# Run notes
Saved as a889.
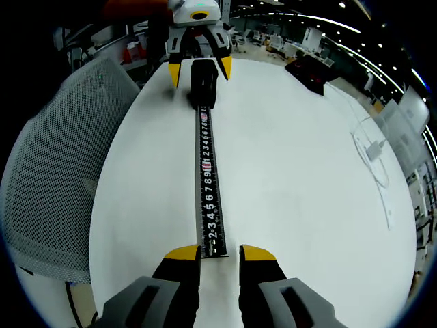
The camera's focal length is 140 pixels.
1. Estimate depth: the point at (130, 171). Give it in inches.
approximately 6.8 inches
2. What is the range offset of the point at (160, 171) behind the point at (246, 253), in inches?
approximately 3.5 inches
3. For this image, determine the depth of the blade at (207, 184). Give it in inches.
approximately 6.5 inches
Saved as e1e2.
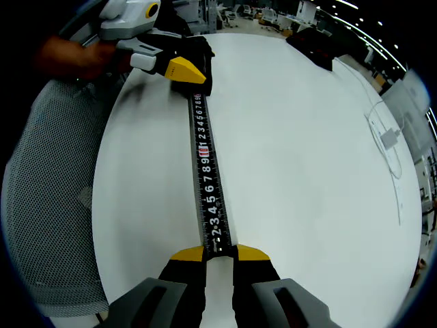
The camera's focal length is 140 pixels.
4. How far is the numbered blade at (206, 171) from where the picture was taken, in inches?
approximately 5.1 inches
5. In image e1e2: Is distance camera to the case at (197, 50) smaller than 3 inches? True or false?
false
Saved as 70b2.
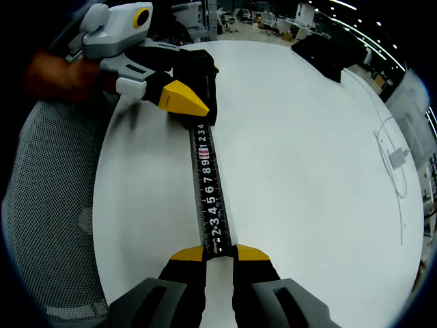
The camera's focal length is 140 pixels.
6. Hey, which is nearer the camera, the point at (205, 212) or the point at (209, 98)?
the point at (205, 212)
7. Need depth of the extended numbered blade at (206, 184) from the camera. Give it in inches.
approximately 4.9 inches
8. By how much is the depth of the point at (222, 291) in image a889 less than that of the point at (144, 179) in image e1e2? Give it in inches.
1.4 inches
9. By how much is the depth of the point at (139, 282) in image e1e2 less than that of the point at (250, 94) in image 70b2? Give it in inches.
3.8 inches
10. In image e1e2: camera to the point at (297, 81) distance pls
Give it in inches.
approximately 8.5 inches
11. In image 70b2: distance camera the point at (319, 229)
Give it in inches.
approximately 5.0 inches
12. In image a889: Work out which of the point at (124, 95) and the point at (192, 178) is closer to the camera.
the point at (192, 178)
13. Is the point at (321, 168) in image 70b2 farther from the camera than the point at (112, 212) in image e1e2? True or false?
true
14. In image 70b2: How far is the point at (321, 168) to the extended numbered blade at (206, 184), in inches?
approximately 5.8 inches
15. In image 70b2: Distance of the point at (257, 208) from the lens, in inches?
approximately 5.5 inches
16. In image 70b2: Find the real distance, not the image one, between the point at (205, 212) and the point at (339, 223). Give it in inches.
approximately 6.5 inches
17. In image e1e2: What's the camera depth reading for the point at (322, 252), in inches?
approximately 4.7 inches
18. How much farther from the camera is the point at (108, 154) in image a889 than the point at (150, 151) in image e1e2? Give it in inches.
1.1 inches
